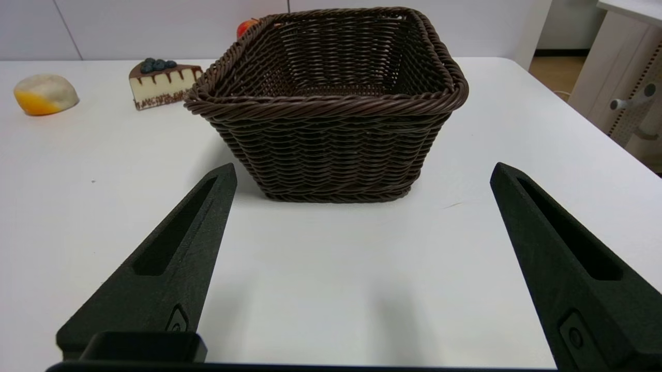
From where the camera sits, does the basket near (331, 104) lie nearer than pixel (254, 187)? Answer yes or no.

Yes

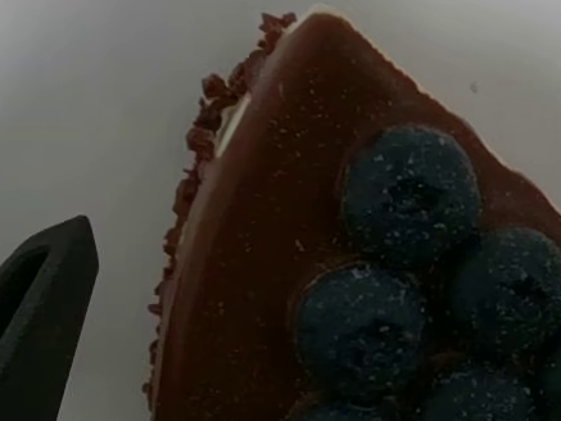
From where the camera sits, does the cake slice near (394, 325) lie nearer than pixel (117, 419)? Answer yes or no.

Yes

